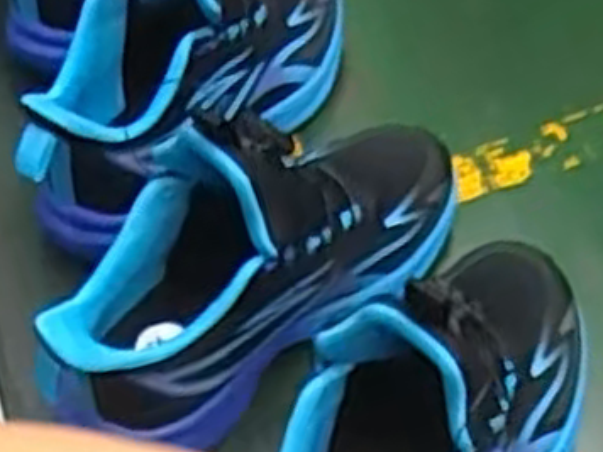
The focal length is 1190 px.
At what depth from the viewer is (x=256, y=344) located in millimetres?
527

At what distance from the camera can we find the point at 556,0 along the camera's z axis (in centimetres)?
77.0

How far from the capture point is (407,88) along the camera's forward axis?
71.7cm

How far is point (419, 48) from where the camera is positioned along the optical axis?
2.425 ft

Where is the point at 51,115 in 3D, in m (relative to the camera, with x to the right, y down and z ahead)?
(-0.117, -0.051, 0.551)

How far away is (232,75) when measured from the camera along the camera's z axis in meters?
0.613

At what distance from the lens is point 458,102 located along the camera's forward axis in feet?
2.311

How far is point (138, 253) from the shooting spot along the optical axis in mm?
538

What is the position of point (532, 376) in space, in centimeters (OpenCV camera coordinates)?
(10.1, 6.6, 52.7)

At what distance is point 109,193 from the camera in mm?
584

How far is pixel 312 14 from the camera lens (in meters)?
0.673

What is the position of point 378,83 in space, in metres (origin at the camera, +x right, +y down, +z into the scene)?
(0.046, -0.086, 0.718)
